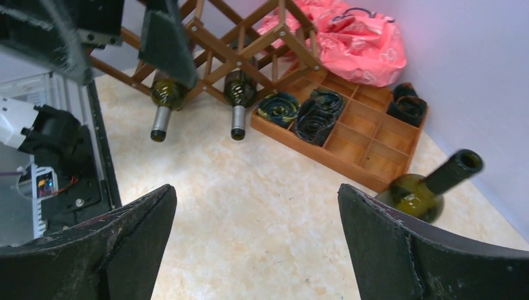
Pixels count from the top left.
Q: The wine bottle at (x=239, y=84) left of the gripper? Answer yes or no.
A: Yes
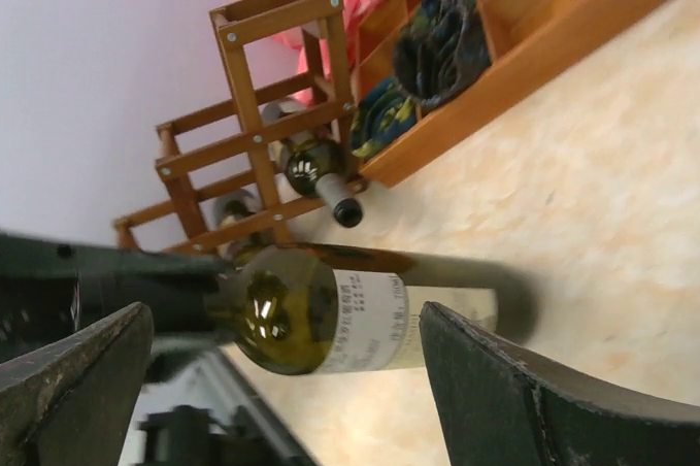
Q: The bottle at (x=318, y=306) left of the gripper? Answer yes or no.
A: No
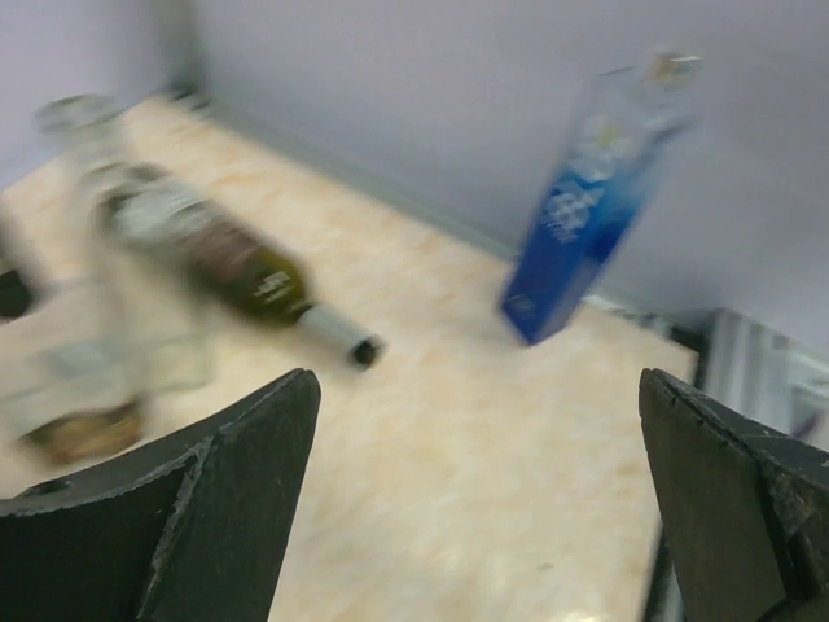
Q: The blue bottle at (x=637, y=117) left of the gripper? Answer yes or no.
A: No
